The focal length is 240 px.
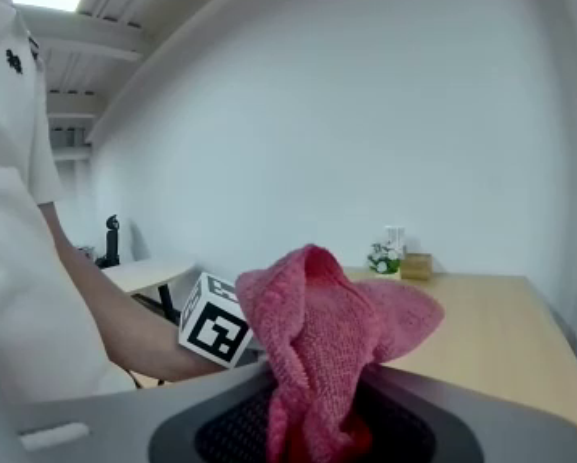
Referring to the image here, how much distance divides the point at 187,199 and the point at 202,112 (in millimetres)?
668

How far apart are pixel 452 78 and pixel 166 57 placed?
2211mm

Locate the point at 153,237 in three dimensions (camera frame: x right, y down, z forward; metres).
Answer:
(-1.383, 0.056, 2.381)

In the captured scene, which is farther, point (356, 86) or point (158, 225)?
point (158, 225)

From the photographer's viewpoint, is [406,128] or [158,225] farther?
[158,225]

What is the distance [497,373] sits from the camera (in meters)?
0.331

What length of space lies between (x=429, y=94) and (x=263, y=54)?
3.130ft

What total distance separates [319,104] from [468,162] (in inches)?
28.68

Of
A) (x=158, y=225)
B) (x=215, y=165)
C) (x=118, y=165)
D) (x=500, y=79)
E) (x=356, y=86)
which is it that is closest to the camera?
(x=500, y=79)

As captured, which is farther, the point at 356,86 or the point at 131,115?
the point at 131,115

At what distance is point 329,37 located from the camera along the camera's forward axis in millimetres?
1015

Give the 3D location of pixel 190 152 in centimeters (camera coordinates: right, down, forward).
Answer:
(-74.1, -59.6, 177.2)

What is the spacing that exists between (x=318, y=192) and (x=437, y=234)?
1.963 feet

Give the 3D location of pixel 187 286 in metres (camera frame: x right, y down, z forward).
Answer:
(-0.941, 0.499, 2.179)

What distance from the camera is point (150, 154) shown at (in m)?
2.144

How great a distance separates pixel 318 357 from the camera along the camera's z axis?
8.1cm

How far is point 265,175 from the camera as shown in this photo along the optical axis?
1.389 m

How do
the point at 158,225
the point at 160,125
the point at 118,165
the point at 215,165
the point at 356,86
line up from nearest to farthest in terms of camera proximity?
the point at 356,86
the point at 215,165
the point at 160,125
the point at 158,225
the point at 118,165

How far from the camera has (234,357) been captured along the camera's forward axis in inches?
9.13

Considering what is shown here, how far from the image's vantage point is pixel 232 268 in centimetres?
171.4

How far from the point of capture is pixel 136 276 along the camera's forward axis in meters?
1.488

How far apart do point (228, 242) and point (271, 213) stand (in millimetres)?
461

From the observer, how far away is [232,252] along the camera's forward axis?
1677mm
